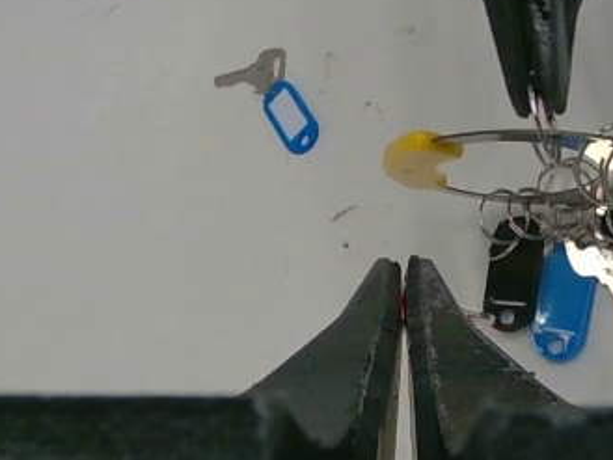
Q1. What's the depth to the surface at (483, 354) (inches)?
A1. 3.7 inches.

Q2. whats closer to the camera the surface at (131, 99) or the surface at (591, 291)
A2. The surface at (591, 291).

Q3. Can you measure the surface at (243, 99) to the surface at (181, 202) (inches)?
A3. 2.7 inches.

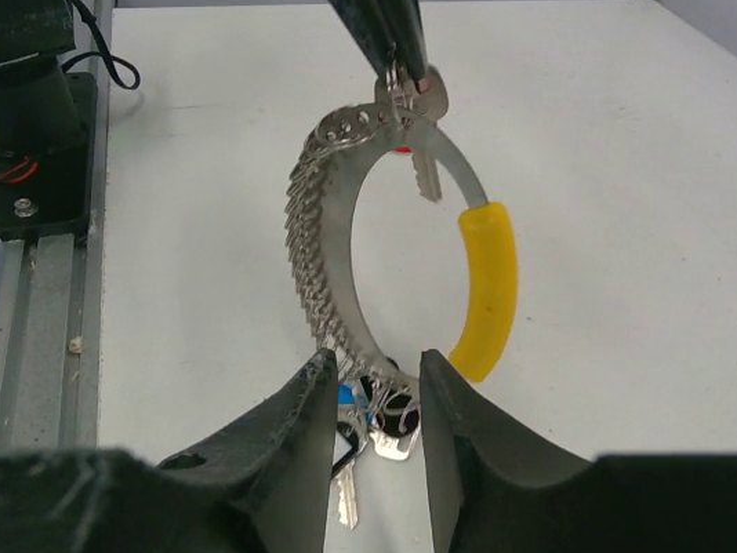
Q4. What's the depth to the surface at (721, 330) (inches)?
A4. 13.5 inches.

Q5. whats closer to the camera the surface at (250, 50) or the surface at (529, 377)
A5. The surface at (529, 377).

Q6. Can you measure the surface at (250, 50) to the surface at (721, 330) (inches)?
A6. 19.0 inches.

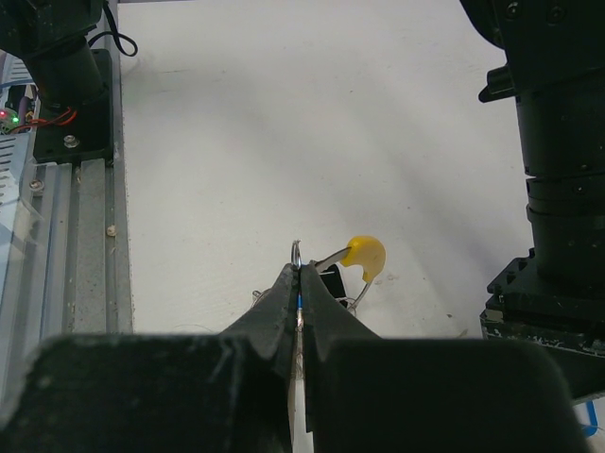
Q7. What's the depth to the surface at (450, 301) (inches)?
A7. 11.7 inches.

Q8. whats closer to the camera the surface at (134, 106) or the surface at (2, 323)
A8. The surface at (2, 323).

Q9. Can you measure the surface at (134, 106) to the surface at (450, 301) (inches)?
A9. 15.2 inches.

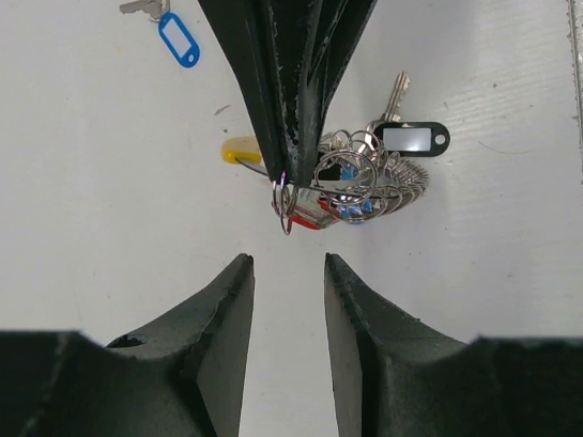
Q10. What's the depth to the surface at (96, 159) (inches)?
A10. 15.3 inches.

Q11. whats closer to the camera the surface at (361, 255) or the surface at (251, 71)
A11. The surface at (251, 71).

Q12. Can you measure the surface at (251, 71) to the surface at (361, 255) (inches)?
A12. 8.2 inches.

